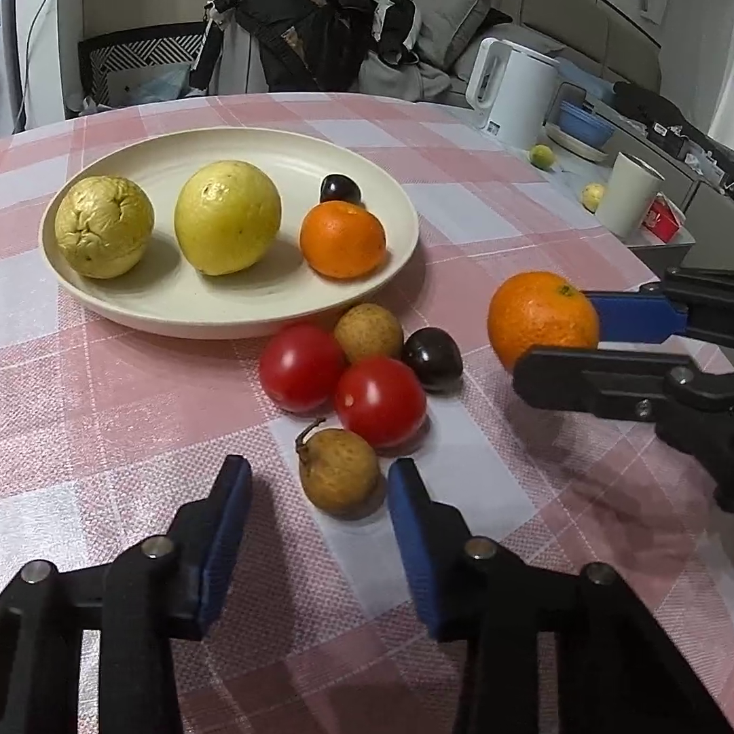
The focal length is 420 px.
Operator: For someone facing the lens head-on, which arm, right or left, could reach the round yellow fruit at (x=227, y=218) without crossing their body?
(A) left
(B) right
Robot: B
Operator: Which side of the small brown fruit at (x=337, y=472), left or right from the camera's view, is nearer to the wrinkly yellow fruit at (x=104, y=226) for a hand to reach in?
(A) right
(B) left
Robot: B
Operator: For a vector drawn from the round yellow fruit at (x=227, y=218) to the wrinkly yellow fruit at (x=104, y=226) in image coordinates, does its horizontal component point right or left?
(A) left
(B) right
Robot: A
